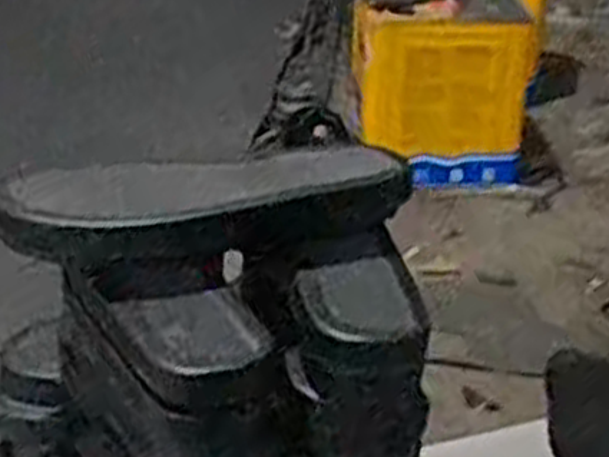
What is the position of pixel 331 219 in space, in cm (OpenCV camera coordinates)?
(1.6, -0.5, 67.0)

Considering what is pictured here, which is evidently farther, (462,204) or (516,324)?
(462,204)

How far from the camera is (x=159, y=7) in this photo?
2.554m

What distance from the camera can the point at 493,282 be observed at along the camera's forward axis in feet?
4.156

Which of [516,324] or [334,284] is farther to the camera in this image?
[516,324]

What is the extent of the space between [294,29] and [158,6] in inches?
24.27

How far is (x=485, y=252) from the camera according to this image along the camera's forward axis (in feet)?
4.874

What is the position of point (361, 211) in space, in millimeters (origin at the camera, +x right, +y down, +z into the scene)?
(35, -10, 680)

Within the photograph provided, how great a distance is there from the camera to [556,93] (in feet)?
6.509

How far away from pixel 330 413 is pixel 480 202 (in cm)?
85.3

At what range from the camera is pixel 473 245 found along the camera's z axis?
4.895 ft

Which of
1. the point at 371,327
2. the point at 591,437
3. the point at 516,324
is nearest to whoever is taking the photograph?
the point at 371,327

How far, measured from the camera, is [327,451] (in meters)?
0.695

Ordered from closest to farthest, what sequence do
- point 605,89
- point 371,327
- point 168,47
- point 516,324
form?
point 371,327, point 516,324, point 605,89, point 168,47

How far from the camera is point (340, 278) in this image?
66.1 cm

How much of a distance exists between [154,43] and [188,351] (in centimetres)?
207.4

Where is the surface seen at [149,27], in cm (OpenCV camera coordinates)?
(-35.1, -45.7, 258.5)

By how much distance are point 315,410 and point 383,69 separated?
2.965ft

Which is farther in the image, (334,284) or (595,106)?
(595,106)

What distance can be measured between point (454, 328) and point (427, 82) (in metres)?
0.404

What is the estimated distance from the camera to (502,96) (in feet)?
4.925

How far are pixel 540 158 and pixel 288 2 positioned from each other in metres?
0.900

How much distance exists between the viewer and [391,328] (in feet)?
2.080
